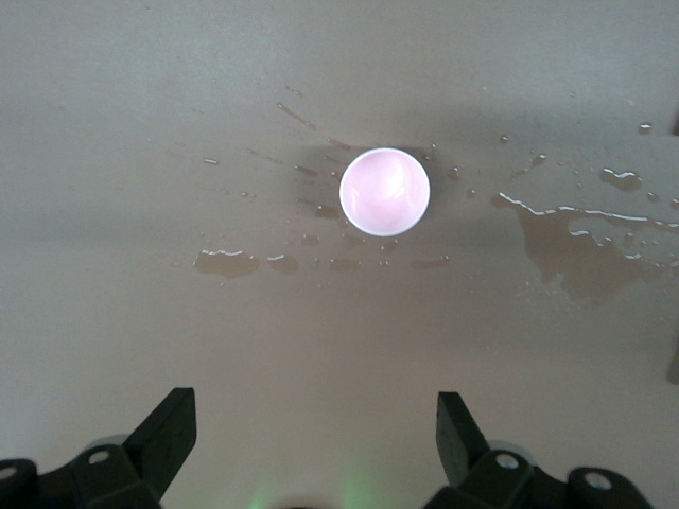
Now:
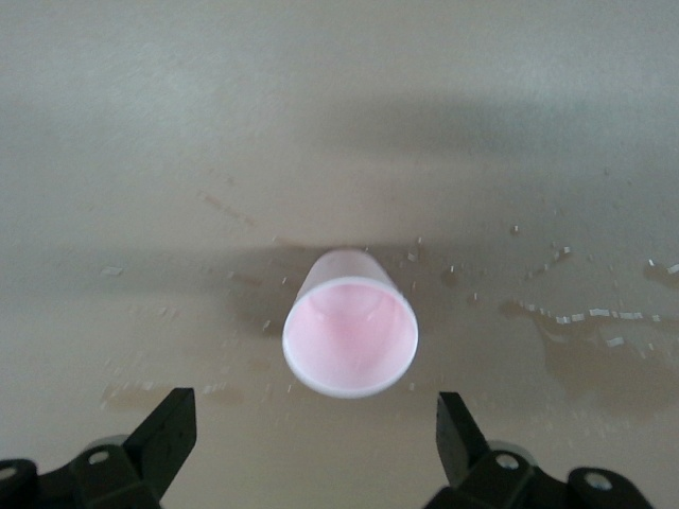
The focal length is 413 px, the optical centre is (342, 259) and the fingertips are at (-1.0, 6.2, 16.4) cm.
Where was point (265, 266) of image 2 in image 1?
[320, 161]
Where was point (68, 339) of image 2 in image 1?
[174, 215]
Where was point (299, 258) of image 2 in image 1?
[345, 155]
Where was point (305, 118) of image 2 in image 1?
[356, 50]
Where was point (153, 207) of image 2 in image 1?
[242, 113]
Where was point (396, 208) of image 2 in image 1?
[417, 119]
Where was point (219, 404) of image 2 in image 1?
[279, 273]
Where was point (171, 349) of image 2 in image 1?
[248, 224]
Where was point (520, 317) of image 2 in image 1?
[506, 208]
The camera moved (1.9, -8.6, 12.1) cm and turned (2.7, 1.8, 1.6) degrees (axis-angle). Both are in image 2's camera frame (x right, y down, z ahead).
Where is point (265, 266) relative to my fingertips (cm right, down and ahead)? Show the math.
Same point in image 1: (320, 161)
Lens distortion: small
Corrected for the turn = (320, 161) rotated by (-2.7, -1.8, -1.6) degrees = (305, 182)
Disparity in y = 182 - 266 = -84 px
Pixels from centre = 182 - 259 = -77 px
Depth = (focal length · move down - pixels from centre · move ahead) / disparity = (413 · (-8.6) - (-77) · 12.1) / (-84) = (-3551.8 - (-931.7)) / (-84) = -2620.1 / (-84) = 31.2 cm
Right of the camera = (x - centre x) · depth / focal length = (265 - 342) · 31.2 / 413 = -5.8 cm
Down from the camera = (y - centre y) · depth / focal length = (266 - 259) · 31.2 / 413 = 0.5 cm
Offset = (right, down, depth) - fingertips = (-5.8, 0.5, 31.2) - (-1.0, 6.2, 16.4) = (-4.8, -5.7, 14.8) cm
Between the fingers? no
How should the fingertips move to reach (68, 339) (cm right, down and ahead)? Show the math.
Same point in image 1: (174, 215)
Lens distortion: small
Corrected for the turn = (174, 215) rotated by (-2.7, -1.8, -1.6) degrees = (158, 239)
Disparity in y = 239 - 339 = -100 px
Pixels from centre = 239 - 259 = -20 px
Depth = (focal length · move down - pixels from centre · move ahead) / disparity = (413 · (-8.6) - (-20) · 12.1) / (-100) = (-3551.8 - (-242)) / (-100) = -3309.8 / (-100) = 33.1 cm
Right of the camera ≈ -22.3 cm
Down from the camera ≈ 6.6 cm
Offset = (right, down, depth) - fingertips = (-22.3, 6.6, 33.1) - (-1.0, 6.2, 16.4) = (-21.3, 0.4, 16.7) cm
Between the fingers? no
